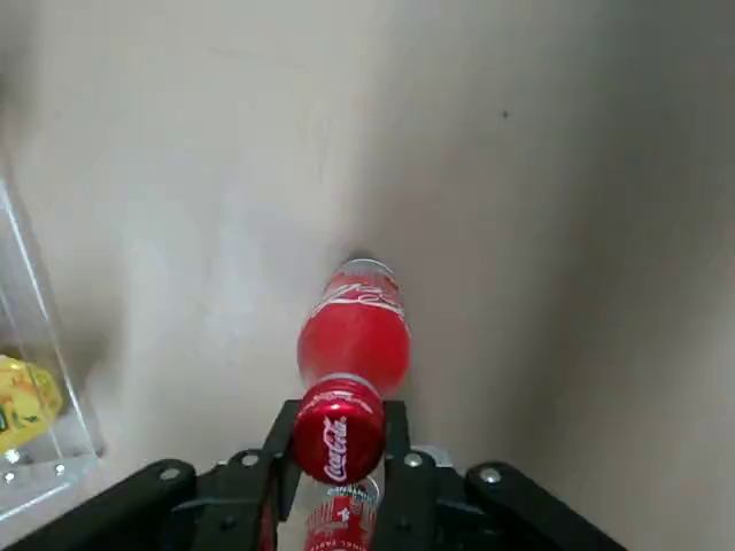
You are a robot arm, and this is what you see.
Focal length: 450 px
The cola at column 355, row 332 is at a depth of 17.8 cm.
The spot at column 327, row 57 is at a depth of 29.1 cm.
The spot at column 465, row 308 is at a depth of 32.1 cm.
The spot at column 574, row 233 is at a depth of 30.9 cm.
